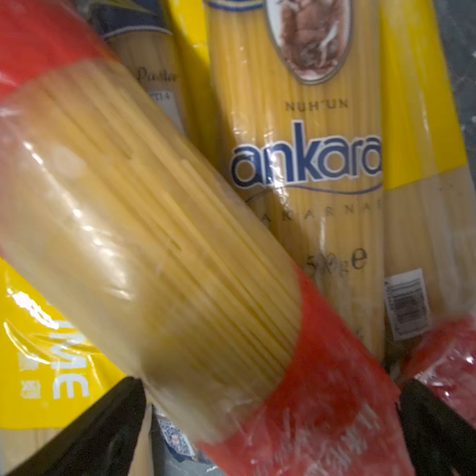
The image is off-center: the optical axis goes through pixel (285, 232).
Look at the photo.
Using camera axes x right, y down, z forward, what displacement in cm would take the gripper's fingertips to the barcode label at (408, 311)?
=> (8.2, -0.9, 6.3)
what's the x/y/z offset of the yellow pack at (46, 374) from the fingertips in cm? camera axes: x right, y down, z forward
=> (-10.6, 1.0, 3.1)
